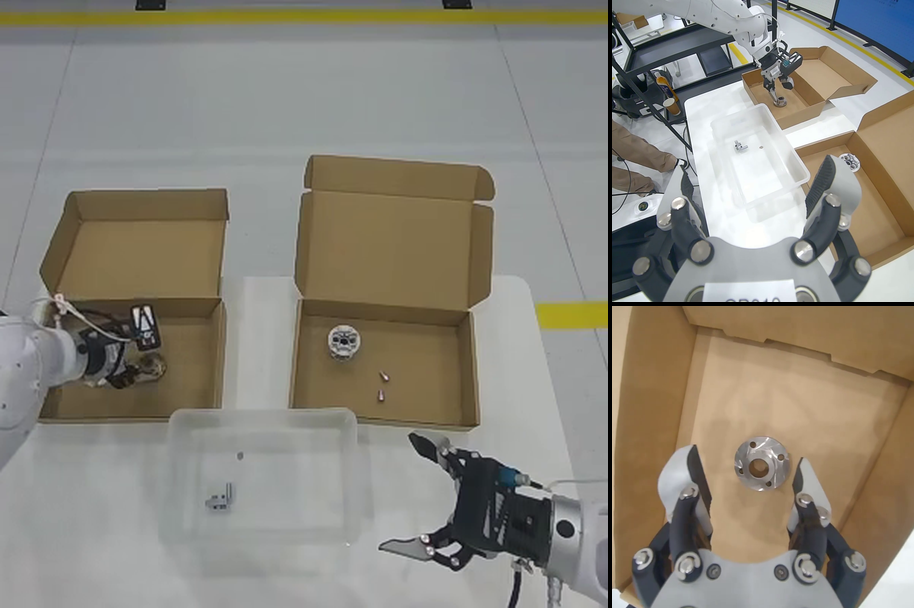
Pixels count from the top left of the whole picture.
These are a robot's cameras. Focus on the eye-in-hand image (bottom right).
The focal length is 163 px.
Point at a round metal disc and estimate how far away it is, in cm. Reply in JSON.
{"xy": [775, 474], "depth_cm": 16.0}
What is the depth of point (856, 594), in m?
0.06
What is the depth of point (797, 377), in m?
0.15
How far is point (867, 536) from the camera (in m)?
0.13
